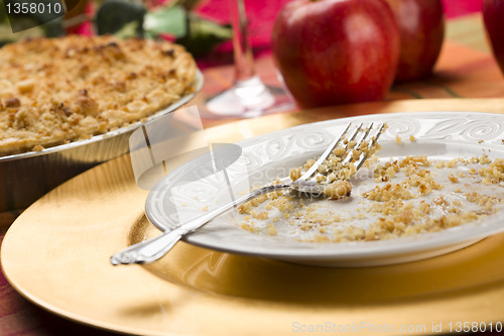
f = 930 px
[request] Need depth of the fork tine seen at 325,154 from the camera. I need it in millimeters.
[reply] approximately 529 mm
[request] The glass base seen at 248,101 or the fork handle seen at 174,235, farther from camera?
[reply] the glass base
